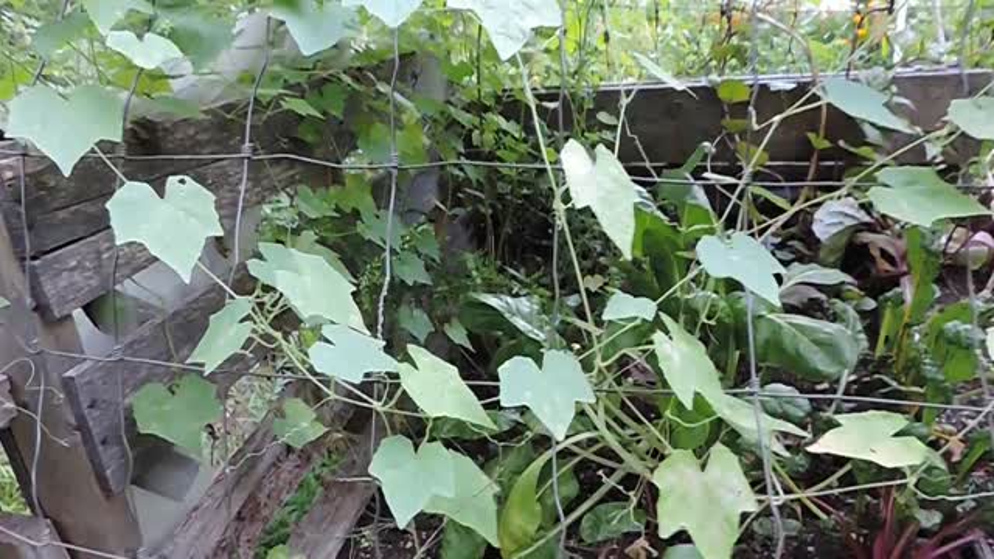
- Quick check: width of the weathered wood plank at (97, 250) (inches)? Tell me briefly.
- About 3.0 inches across.
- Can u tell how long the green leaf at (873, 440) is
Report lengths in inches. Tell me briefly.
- Estimated 3.9 inches.
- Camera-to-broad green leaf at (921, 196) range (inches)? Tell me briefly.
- Roughly 45.6 inches from the viewpoint.
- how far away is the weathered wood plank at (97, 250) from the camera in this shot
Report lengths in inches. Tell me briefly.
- Somewhere near 50.2 inches.
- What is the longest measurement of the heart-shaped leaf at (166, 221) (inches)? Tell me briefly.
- I'd guess 4.0 inches.
